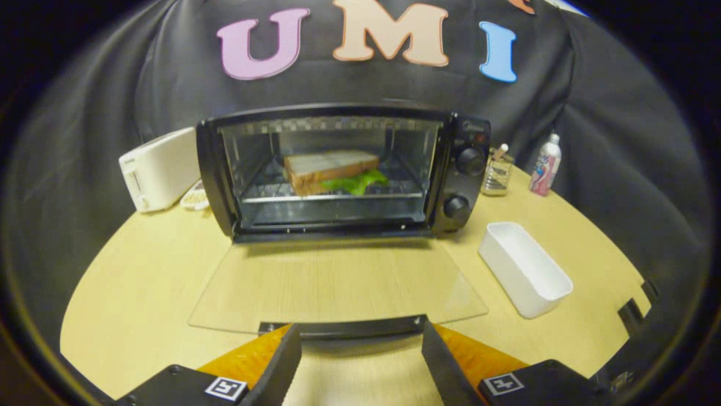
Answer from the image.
Input: Guess how far the toaster oven @ <343, 172> is from the lens. Use a full sentence.
Output: The depth of the toaster oven @ <343, 172> is 30.6 cm.
Input: Compute the depth of the spot at <492, 116> in camera coordinates. Use a full sentence.
Output: The camera's distance to the spot at <492, 116> comes out to 74.5 cm.
Input: Estimate the distance from the camera to the spot at <351, 363>. Use a full sentence.
Output: The z-distance from the camera to the spot at <351, 363> is 16.8 cm.
Input: Tell me the depth offset from the spot at <265, 252> to the spot at <242, 77>. Use a full sentence.
Output: The spot at <242, 77> is more remote from the camera than the spot at <265, 252> by 28.9 cm.
Input: Pick the nearer of the spot at <434, 347> and the spot at <468, 385>. Use a full sentence.
Output: In the depth comparison of the spot at <434, 347> and the spot at <468, 385>, the closer one is the spot at <468, 385>.
Input: Please tell me the depth of the spot at <342, 385> as seen from the camera. Use a full sentence.
Output: Along the camera's viewing axis, the spot at <342, 385> is 14.7 cm out.
